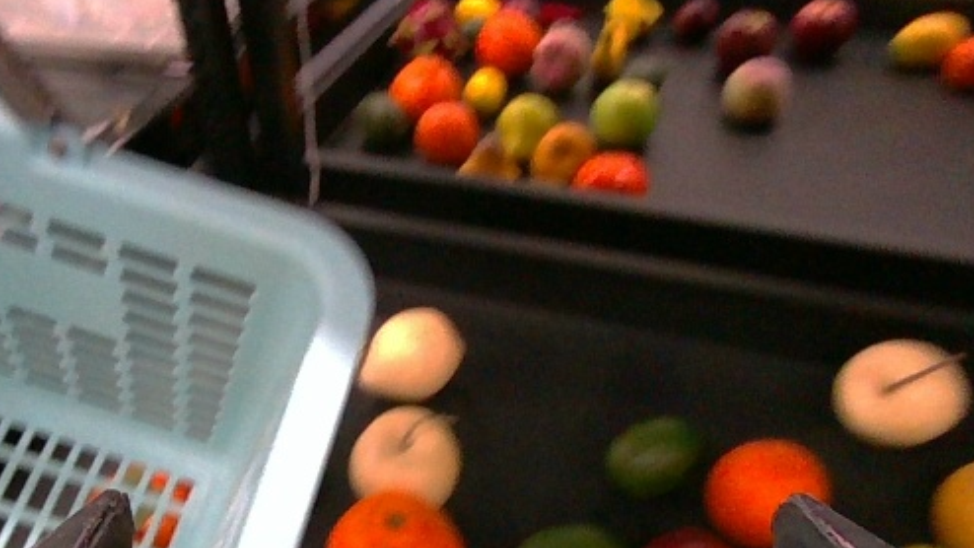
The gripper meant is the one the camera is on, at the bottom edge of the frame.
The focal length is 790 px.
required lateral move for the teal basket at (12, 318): Left.
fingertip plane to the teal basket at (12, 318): 24.8 centimetres.
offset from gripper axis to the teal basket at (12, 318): 18.3 centimetres left and 10.3 centimetres down.
